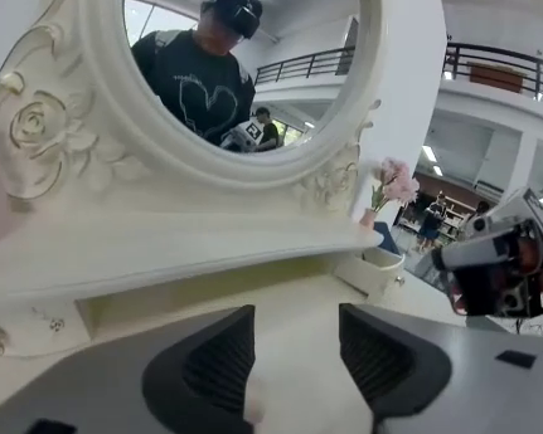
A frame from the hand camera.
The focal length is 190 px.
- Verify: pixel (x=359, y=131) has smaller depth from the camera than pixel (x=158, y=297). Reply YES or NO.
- NO
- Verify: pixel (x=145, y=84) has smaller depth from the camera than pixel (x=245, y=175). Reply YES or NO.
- YES
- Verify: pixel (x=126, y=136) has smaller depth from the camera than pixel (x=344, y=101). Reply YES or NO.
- YES
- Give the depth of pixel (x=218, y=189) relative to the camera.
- The estimated depth of pixel (x=218, y=189) from the camera is 0.274 m.
